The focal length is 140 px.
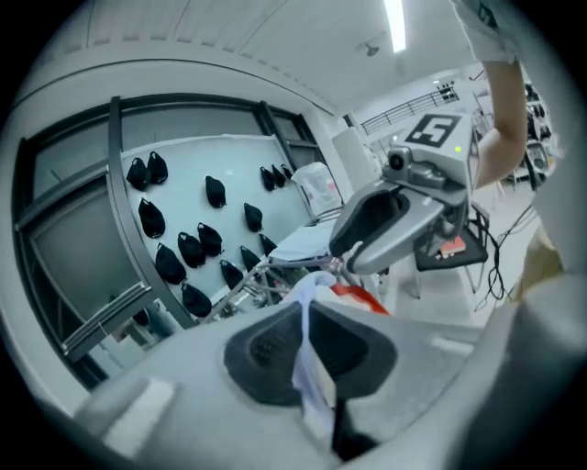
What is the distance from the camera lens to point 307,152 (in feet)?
7.035

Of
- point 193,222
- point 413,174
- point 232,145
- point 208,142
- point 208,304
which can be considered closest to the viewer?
point 413,174

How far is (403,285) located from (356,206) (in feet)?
4.706

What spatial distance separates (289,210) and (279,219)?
0.202 metres

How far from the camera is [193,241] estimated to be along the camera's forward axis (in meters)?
0.756

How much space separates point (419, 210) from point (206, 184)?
1.166m

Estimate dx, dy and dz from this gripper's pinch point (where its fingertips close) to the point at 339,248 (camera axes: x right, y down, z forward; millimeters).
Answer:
(34, -35, 33)

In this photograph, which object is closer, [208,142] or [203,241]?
[203,241]

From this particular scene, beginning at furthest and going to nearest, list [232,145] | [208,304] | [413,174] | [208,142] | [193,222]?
[232,145] → [208,142] → [193,222] → [208,304] → [413,174]

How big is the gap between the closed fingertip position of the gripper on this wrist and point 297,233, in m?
0.806

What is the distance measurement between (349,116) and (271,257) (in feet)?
25.168

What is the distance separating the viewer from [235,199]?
3.650ft

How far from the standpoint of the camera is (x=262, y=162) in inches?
55.86

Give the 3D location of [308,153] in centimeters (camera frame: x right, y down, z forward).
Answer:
(14.2, -130.3, 216.5)

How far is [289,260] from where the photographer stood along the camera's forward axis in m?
0.648

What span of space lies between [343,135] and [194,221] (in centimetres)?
239.6

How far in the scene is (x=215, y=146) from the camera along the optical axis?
1.041m

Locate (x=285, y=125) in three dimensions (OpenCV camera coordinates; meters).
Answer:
(-0.246, -1.790, 2.015)

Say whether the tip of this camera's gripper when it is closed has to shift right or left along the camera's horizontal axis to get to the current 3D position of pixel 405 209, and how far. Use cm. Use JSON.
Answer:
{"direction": "right", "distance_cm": 8.7}

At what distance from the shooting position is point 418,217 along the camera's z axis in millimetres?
94

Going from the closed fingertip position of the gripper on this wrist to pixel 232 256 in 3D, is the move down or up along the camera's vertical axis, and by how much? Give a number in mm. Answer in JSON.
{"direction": "down", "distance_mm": 145}

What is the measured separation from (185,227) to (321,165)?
1.129 metres

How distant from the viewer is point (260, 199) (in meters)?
1.310

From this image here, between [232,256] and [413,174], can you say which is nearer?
[413,174]

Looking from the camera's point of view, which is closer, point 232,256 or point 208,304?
point 208,304

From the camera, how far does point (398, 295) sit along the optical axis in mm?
1044

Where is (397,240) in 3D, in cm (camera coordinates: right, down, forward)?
(7.6, 0.8, 9.6)
